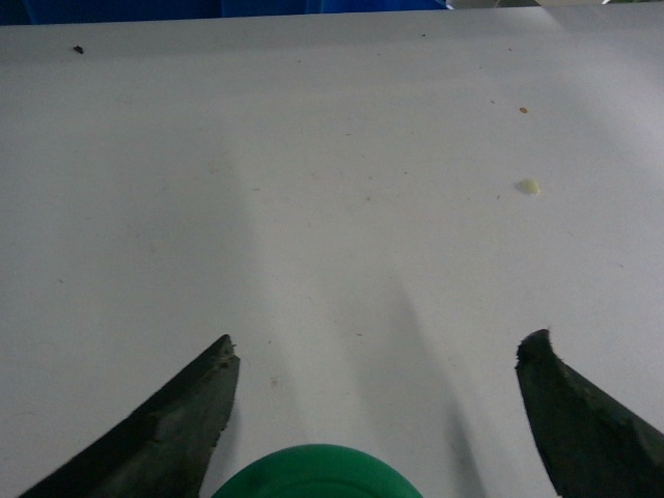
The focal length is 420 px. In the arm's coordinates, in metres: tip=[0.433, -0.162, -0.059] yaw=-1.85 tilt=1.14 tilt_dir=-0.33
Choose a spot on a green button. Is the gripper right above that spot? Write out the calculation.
Green button: pixel (316, 472)
Where the gripper would land: (348, 398)
Error right in the picture ≈ -0.013 m
Error up in the picture ≈ -0.028 m
Picture right, in the arm's axes = (cos(yaw), sin(yaw)) = (cos(-1.85), sin(-1.85)) = (-0.276, -0.961)
Picture up, in the arm's axes = (-sin(yaw), cos(yaw)) = (0.961, -0.276)
Move = error right × picture right + error up × picture up = -0.013 × (-0.276, -0.961) + (-0.028) × (0.961, -0.276) = (-0.023, 0.020) m
Target = tip + move = (0.433, -0.162) + (-0.023, 0.020) = (0.410, -0.142) m
Distance to move = √((-0.023)² + 0.020²) = 0.030 m
Lined up (within 0.02 m)? 0.030 ≥ 0.02, so no
